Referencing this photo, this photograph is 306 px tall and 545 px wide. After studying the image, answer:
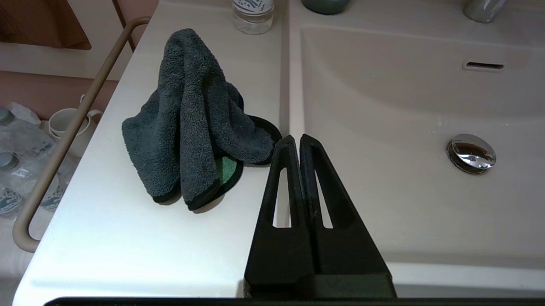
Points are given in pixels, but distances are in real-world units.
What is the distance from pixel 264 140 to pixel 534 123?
0.450 m

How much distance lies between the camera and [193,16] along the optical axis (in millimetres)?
468

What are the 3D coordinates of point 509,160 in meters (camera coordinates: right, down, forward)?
(0.348, 0.005, 0.401)

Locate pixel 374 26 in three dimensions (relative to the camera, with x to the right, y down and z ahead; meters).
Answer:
(0.146, -0.186, 0.393)

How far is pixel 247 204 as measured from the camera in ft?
0.913

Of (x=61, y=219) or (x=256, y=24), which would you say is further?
(x=256, y=24)

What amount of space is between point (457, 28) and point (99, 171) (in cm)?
50.6

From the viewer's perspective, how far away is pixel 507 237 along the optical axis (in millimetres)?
329

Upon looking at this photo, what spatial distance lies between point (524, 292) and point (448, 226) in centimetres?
14.4

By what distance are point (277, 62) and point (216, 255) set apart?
29.6 centimetres

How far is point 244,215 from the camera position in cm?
27.1

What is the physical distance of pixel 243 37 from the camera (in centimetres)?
44.9

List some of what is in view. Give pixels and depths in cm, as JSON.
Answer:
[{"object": "towel", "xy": [193, 123], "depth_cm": 23.3}, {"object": "bench", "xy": [140, 250], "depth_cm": 24.4}, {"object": "sink basin", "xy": [409, 204], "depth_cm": 34.2}]

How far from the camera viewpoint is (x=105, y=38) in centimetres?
57.4

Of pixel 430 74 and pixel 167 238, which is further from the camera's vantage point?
pixel 430 74

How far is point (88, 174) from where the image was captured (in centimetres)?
28.4

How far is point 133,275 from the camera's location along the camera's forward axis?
9.11 inches
